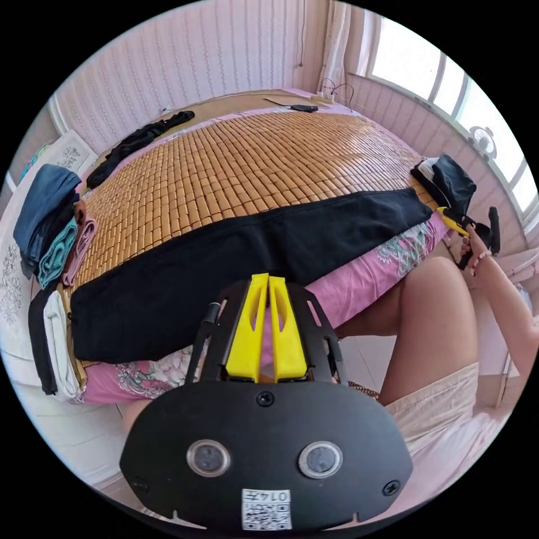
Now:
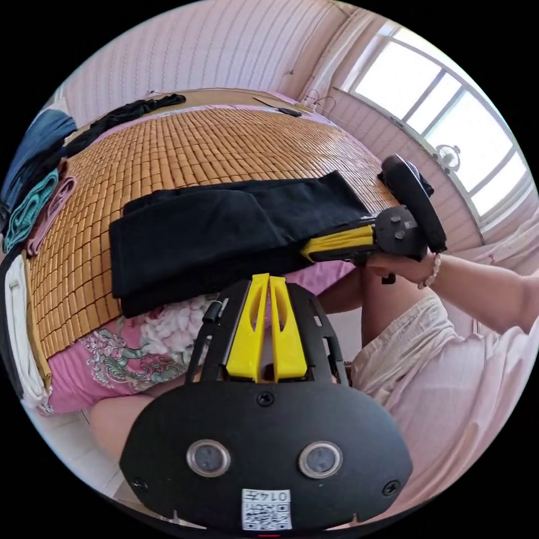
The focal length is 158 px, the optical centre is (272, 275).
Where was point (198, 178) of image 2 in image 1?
[191, 218]
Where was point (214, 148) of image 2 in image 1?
[211, 175]
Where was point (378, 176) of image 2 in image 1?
[412, 172]
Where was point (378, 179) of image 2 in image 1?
[412, 177]
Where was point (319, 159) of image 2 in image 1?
[335, 164]
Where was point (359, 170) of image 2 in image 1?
[388, 168]
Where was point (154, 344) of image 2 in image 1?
[157, 375]
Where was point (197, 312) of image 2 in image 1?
[185, 357]
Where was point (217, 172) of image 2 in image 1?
[209, 207]
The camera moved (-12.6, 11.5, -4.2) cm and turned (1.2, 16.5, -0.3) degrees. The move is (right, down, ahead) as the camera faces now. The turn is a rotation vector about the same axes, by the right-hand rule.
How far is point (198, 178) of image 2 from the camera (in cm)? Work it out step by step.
Match in image 1: (191, 218)
Lens distortion: too large to triangulate
Estimated depth ≈ 36.0 cm
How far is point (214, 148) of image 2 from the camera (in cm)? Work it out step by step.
Match in image 1: (211, 175)
Lens distortion: too large to triangulate
Estimated depth ≈ 44.2 cm
